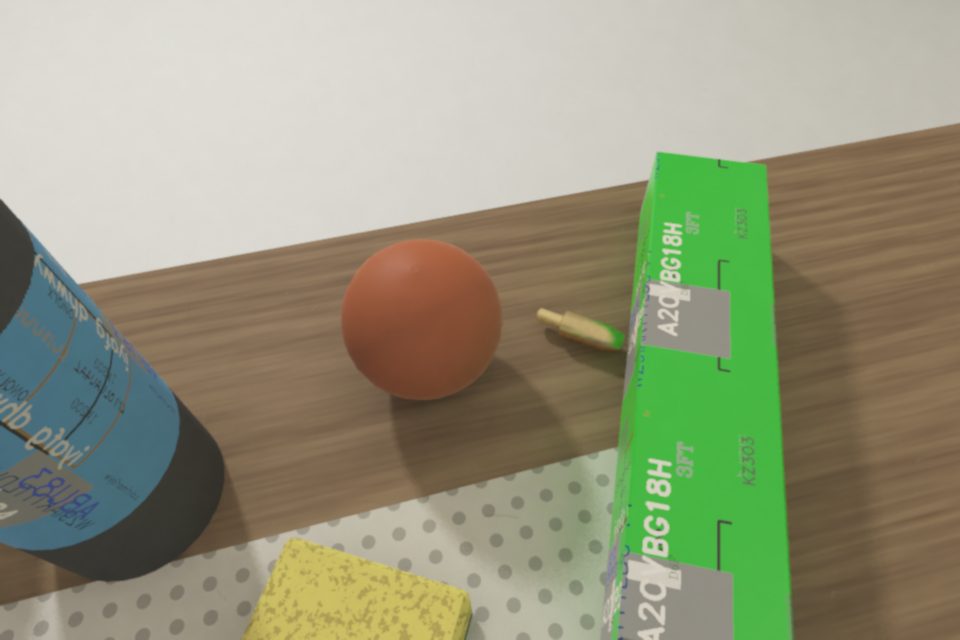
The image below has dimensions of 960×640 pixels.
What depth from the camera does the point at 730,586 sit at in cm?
17.0

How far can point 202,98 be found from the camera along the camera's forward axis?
5.407ft

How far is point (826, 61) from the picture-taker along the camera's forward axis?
169.1cm

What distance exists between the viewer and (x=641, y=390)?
0.667 feet

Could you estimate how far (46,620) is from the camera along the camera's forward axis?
20.2 centimetres

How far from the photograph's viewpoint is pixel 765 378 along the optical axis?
205 mm

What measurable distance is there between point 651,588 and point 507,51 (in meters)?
1.763

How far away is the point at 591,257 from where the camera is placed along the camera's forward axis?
0.283m

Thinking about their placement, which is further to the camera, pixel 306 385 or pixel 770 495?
pixel 306 385

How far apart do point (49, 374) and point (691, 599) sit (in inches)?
6.47

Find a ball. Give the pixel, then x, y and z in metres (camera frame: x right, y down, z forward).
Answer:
[421,319], at (-0.018, 0.000, 0.202)

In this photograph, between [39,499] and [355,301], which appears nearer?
[39,499]

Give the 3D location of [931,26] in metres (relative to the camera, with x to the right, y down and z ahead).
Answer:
(1.253, -0.814, 1.772)

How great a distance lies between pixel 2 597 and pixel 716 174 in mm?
295

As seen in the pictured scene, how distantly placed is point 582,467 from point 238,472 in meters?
0.123

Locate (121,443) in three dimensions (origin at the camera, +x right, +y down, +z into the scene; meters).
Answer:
(-0.093, 0.032, 0.166)

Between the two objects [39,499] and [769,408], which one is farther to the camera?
[769,408]

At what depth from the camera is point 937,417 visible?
0.777 feet
